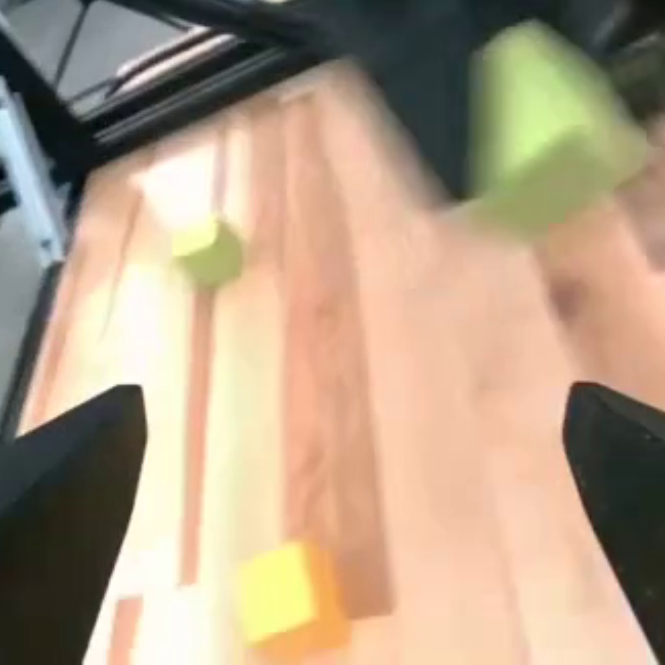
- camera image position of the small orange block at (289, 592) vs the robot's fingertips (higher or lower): lower
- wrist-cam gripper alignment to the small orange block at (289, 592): left 0.013 meters, then down 0.125 meters
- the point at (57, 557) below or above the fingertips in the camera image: below
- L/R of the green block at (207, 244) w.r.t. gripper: left
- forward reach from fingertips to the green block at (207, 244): 0.281 meters
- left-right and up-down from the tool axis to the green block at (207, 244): left 0.063 meters, then down 0.049 meters
